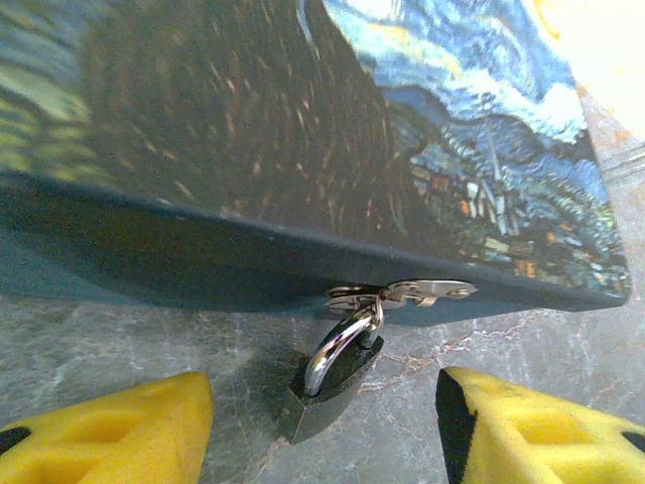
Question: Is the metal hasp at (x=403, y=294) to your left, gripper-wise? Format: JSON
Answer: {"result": false}

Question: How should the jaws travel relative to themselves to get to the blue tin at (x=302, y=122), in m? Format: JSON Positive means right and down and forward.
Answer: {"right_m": -0.003, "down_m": -0.063, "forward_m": -0.009}

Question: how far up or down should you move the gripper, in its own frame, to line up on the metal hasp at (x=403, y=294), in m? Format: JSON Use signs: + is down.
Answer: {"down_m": -0.026}

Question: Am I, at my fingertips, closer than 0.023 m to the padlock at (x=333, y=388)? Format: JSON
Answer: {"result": true}

